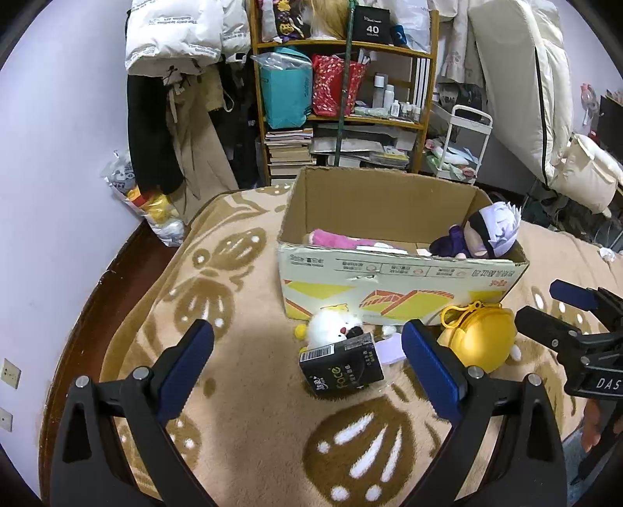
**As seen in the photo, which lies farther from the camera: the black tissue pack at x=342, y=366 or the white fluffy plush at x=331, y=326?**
The white fluffy plush

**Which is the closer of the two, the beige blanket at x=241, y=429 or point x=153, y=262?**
The beige blanket at x=241, y=429

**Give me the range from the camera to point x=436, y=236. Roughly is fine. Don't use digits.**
Three hundred seventeen millimetres

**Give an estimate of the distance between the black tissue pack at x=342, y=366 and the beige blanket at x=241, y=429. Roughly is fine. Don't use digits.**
One hundred twenty millimetres

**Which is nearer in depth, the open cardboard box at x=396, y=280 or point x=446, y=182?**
The open cardboard box at x=396, y=280

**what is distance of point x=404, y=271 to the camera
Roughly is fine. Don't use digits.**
One hundred seventy-seven millimetres

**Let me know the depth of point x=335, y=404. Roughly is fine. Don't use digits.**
One hundred ninety-four millimetres

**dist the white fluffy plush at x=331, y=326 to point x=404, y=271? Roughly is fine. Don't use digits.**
Eighty-three millimetres

